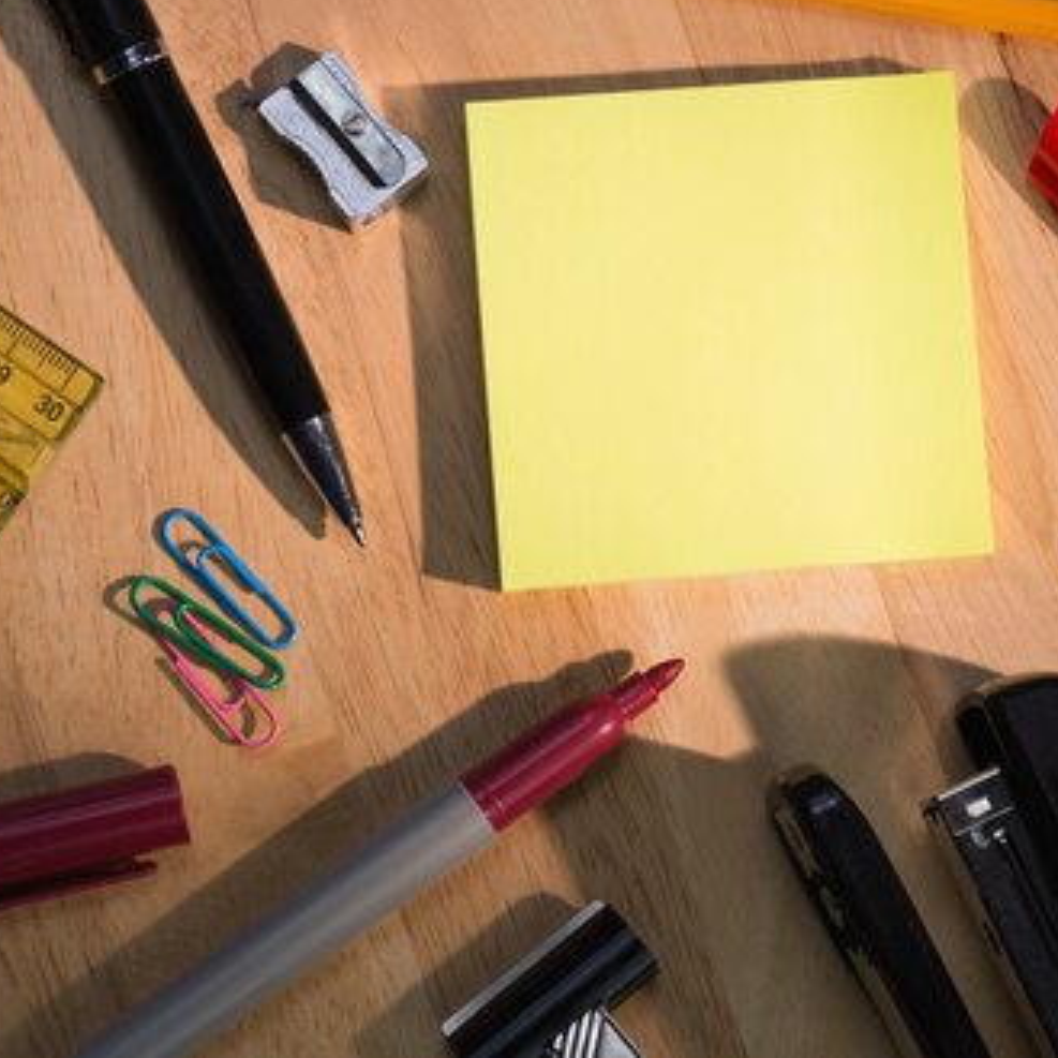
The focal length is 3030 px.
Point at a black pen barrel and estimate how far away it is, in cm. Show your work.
Pixel: (217, 236)
Endpoints: (136, 69), (307, 419)
Size in the image = √((307 - 136)² + (419 - 69)²) = 390 px
Actual size ≈ 6.0 cm
Depth = focal length · actual size / size in the image = 3030 · 6.0 / 390 = 46.6 cm
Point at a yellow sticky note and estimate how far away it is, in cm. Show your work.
Pixel: (731, 332)
Endpoints: (480, 274), (975, 390)
Size in the image = √((975 - 480)² + (390 - 274)²) = 508 px
Actual size ≈ 8.0 cm
Depth = focal length · actual size / size in the image = 3030 · 8.0 / 508 = 47.7 cm
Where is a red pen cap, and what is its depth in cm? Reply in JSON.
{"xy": [27, 847], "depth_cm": 45.2}
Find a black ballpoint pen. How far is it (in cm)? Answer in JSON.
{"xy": [146, 101], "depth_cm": 46.7}
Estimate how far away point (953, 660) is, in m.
0.474
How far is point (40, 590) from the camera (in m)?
0.469
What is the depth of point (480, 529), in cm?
47.3
